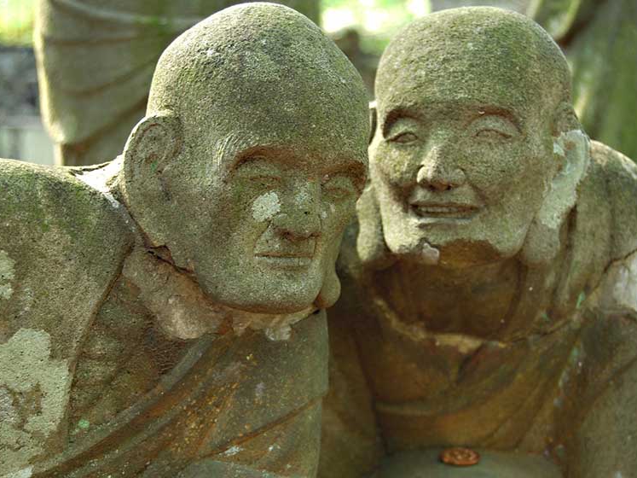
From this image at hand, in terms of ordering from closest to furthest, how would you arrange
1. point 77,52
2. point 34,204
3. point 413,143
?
1. point 34,204
2. point 413,143
3. point 77,52

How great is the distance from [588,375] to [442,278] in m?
0.41

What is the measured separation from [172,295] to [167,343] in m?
0.08

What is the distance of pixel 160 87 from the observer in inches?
70.1

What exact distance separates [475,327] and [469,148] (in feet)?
1.58

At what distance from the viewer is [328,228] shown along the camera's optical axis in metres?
1.79

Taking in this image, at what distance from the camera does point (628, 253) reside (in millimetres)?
2292

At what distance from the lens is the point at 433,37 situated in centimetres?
201

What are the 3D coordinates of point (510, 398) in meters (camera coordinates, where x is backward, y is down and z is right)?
(-2.39, 0.35, 0.42)

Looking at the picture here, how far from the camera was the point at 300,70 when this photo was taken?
1.71 m

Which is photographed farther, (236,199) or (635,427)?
(635,427)

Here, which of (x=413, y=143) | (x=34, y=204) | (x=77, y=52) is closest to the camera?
(x=34, y=204)

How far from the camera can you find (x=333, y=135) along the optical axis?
1723mm

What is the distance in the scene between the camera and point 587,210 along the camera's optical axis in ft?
7.31

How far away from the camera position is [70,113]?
12.6 feet

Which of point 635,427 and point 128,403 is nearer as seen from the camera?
point 128,403

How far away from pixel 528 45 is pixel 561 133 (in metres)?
0.20

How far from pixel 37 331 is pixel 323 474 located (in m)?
0.99

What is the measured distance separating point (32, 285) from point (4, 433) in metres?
0.23

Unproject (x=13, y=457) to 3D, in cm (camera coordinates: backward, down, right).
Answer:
(-171, 34, -48)

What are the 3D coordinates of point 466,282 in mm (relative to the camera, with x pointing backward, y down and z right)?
(-2198, 88, 295)

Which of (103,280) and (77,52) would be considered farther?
(77,52)

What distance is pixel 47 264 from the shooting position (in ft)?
5.61
